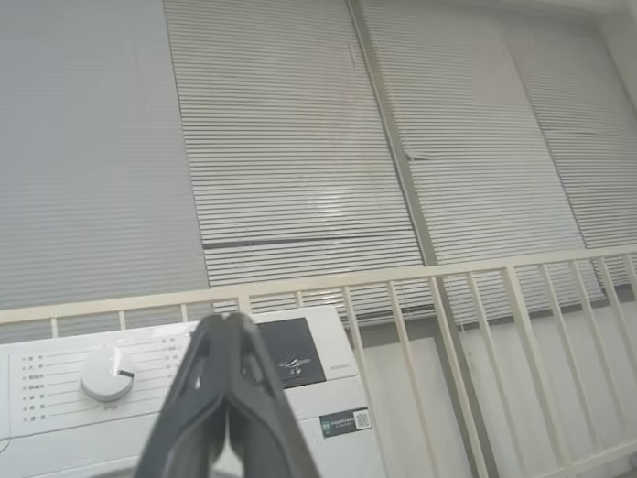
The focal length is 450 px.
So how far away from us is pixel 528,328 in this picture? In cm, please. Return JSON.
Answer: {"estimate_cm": 154.5}
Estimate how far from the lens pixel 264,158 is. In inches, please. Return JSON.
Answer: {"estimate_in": 54.4}
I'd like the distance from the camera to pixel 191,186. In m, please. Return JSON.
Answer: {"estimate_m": 1.249}
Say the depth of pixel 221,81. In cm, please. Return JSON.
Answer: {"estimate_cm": 139.4}
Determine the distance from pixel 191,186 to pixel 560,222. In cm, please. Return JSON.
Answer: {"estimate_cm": 134.6}
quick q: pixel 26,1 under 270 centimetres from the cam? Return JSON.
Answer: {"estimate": true}
